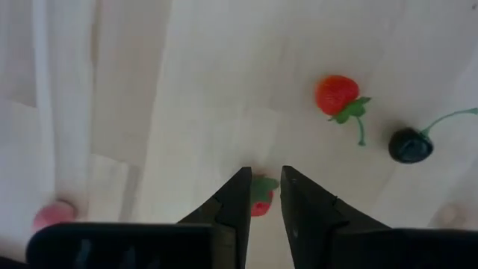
side shift to align with the stemmed dark berry at pixel (410, 146): right by 3.9 inches
tool tip to the red berry at pixel (259, 203) along axis: 2.2 inches
wrist frame vert delta from the tool axis to the red berry at pixel (259, 203): down by 2.1 inches
remaining gripper advance to the stemmed dark berry at pixel (410, 146): 1.8 inches
